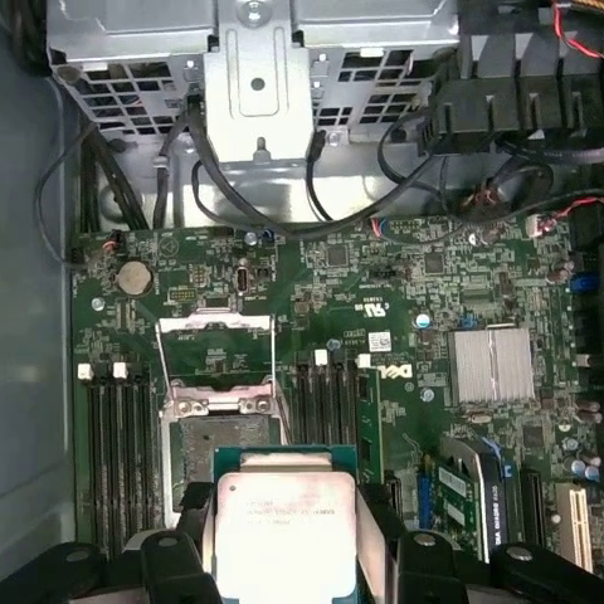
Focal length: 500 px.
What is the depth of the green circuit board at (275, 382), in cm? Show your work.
Real span ≈ 30.1 cm
Edges: (73, 386), (577, 377)
Span in the image = √((577 - 73)² + (386 - 377)²) = 504 px
Depth = focal length · real span / span in the image = 500 · 30.1 / 504 = 29.9 cm
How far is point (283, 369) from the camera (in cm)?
29.8
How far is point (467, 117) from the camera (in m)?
0.231
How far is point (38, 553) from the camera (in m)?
0.253
